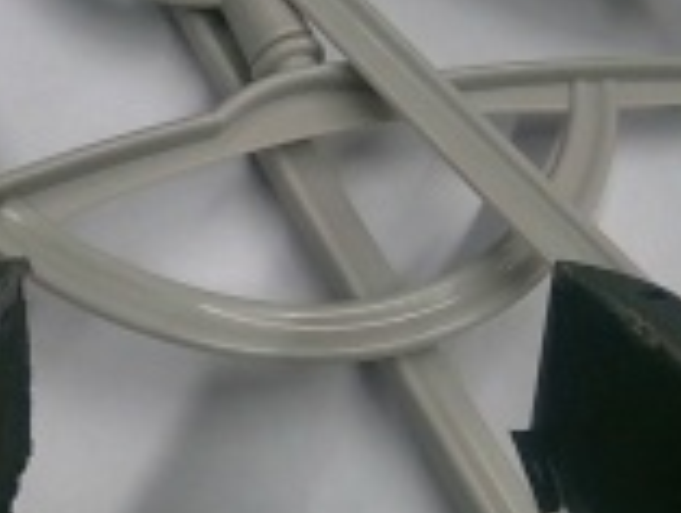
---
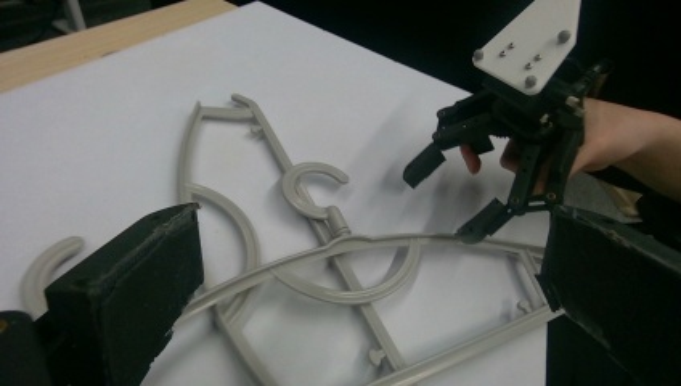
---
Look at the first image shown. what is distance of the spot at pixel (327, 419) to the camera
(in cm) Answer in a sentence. The estimated depth of the spot at pixel (327, 419) from the camera is 15.8 centimetres.
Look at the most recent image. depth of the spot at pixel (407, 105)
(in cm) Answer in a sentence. The spot at pixel (407, 105) is at a depth of 45.3 centimetres.
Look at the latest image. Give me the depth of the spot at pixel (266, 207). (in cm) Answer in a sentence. The camera sees the spot at pixel (266, 207) at a depth of 29.0 centimetres.
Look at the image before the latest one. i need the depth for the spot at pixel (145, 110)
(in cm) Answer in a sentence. The spot at pixel (145, 110) is at a depth of 17.6 centimetres.
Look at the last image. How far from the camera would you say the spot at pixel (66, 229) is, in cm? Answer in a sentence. Along the camera's viewing axis, the spot at pixel (66, 229) is 24.0 centimetres out.
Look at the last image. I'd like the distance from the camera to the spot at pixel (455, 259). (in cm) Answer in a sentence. The distance from the camera to the spot at pixel (455, 259) is 29.8 centimetres.
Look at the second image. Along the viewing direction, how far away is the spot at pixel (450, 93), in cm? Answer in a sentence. Along the camera's viewing axis, the spot at pixel (450, 93) is 49.8 centimetres out.
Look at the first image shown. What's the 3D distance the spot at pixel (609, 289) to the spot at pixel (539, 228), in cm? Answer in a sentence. From the spot at pixel (609, 289) to the spot at pixel (539, 228) it is 6.6 centimetres.
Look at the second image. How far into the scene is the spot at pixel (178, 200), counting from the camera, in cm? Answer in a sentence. Looking through the camera, the spot at pixel (178, 200) is about 26.6 centimetres away.
